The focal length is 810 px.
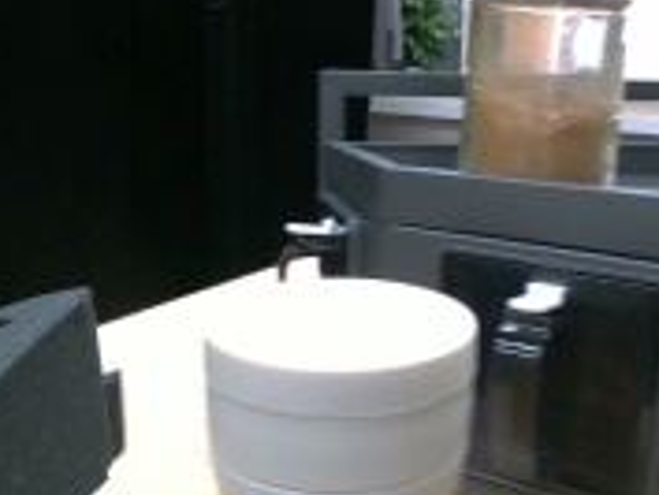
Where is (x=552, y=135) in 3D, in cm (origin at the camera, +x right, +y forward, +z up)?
(7.2, 25.4, 3.6)

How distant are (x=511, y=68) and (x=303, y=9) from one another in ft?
4.812

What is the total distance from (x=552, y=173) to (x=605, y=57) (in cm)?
4.1

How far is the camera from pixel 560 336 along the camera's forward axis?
23.4 cm

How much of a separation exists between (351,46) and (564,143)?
56.25 inches

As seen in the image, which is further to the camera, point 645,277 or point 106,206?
point 106,206

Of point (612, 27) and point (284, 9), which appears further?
point (284, 9)

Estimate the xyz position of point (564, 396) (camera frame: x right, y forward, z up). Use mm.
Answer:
(70, 235, -44)

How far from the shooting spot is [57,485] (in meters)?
0.086

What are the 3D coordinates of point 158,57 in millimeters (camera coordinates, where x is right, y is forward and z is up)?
(-350, 1738, 394)

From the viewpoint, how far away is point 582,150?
0.255 metres

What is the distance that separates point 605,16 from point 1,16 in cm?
140.0

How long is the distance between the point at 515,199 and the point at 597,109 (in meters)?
0.045

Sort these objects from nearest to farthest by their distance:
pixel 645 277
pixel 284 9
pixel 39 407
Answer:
pixel 39 407
pixel 645 277
pixel 284 9

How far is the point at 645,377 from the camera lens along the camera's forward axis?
223 mm

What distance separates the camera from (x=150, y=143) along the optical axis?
1.787m

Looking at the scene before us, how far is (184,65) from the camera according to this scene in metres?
1.751

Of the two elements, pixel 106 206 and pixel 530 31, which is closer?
pixel 530 31

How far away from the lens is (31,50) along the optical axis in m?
1.519

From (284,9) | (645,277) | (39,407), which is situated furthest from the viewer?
(284,9)

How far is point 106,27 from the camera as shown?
1.646 m

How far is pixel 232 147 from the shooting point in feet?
5.660

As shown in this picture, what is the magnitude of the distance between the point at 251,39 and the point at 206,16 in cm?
11.0
